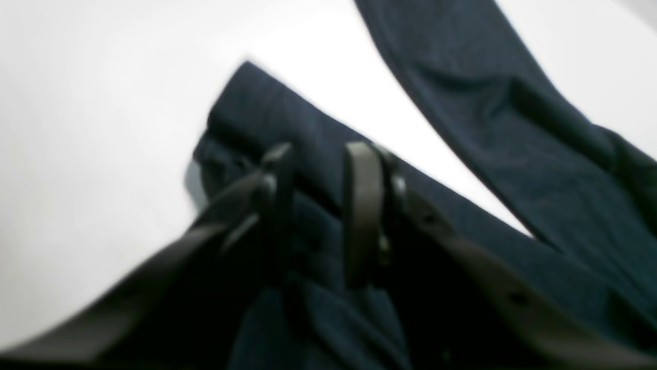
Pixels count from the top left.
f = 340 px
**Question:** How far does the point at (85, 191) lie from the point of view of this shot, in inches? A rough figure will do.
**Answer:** 5 in

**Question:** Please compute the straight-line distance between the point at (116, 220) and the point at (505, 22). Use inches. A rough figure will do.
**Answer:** 10 in

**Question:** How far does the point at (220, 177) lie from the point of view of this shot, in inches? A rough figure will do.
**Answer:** 6 in

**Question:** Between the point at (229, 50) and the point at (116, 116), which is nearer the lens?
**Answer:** the point at (116, 116)

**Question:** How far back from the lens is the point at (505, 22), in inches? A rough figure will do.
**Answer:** 9 in

